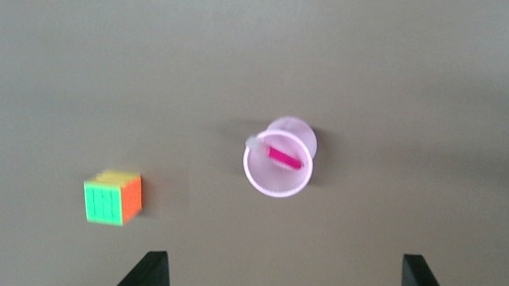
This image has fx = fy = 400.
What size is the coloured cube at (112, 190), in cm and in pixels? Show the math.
Real size ≈ 8.7 cm
Opposite edges: (112, 171), (112, 224)
Size in the image = 224 - 171 = 53 px
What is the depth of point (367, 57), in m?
0.56
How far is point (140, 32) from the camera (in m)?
0.59
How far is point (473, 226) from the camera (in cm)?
59.9
